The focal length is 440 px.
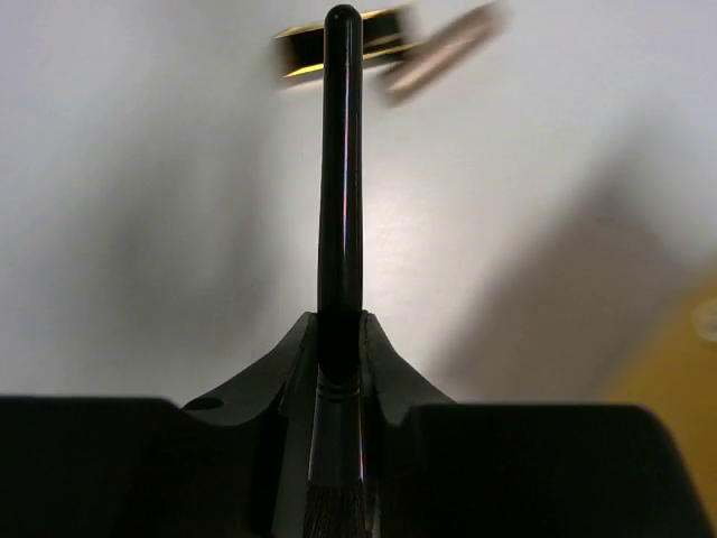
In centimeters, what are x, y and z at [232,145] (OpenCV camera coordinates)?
(-7.2, -7.4, 24.8)

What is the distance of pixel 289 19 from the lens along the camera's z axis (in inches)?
9.68

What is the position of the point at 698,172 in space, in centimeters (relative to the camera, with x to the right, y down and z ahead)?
(23.8, -7.3, 30.4)

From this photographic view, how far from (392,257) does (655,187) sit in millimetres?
193

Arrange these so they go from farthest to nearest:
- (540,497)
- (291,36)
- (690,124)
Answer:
1. (690,124)
2. (291,36)
3. (540,497)

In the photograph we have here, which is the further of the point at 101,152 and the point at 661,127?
the point at 661,127

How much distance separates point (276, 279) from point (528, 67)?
0.205m

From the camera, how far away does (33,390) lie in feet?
0.798

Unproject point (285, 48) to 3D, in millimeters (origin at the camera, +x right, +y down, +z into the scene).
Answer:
(-41, -125, 240)

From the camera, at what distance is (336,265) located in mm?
129

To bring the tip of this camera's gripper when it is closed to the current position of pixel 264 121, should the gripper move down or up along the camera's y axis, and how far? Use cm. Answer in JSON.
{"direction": "up", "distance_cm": 10.4}

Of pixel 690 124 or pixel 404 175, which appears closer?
pixel 404 175

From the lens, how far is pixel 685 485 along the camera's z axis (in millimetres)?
31

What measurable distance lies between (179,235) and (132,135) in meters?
0.060

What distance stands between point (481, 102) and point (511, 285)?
0.118m

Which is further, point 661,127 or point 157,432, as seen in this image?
point 661,127

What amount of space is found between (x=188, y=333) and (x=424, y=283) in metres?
0.145

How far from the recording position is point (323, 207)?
0.428 feet

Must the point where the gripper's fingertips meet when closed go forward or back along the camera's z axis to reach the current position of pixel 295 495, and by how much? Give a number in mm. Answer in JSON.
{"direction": "back", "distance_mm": 66}

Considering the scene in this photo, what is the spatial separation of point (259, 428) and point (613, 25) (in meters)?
0.340

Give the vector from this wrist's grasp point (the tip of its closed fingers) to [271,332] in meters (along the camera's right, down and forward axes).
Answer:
(-0.046, 0.017, 0.114)

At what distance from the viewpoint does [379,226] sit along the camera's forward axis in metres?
0.268

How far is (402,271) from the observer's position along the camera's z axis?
27.4cm

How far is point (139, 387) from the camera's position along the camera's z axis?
253 millimetres

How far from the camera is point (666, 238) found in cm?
30.6

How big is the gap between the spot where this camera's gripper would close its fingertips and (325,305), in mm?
20

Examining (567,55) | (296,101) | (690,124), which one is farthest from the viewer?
(690,124)
